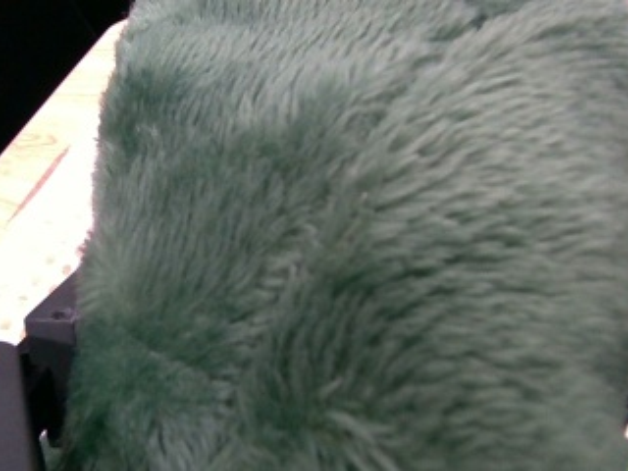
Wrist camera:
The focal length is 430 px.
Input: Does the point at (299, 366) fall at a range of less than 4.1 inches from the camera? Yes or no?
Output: Yes.
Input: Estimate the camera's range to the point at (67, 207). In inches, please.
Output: 13.6 inches.
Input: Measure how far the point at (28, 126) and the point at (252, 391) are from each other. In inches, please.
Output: 18.6 inches.
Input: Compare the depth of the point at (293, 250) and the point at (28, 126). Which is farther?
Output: The point at (28, 126).
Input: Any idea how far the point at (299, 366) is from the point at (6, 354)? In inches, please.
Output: 2.3 inches.
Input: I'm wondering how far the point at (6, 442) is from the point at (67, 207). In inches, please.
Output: 13.3 inches.
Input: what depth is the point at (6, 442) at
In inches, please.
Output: 2.2 inches.
